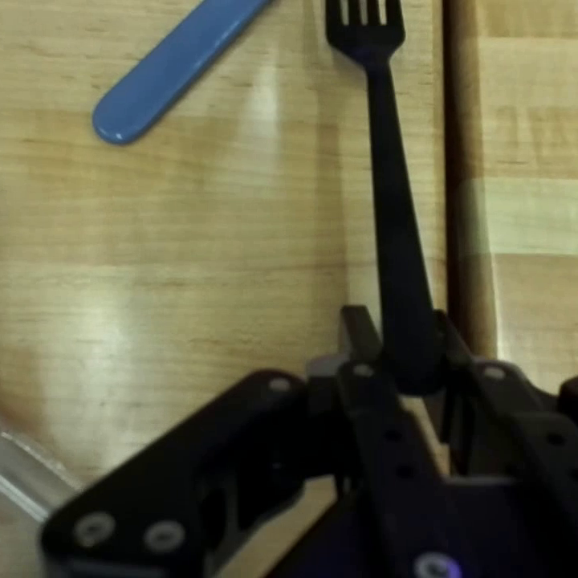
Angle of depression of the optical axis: 80 deg
